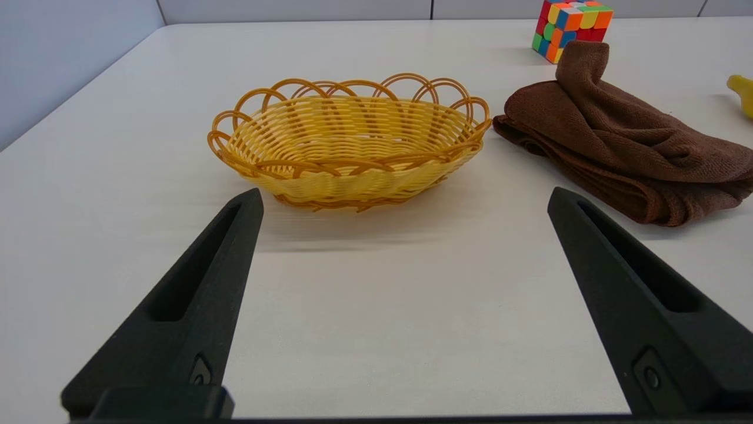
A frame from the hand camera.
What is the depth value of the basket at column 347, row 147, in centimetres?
around 29.7 centimetres
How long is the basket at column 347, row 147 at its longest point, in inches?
around 6.6 inches
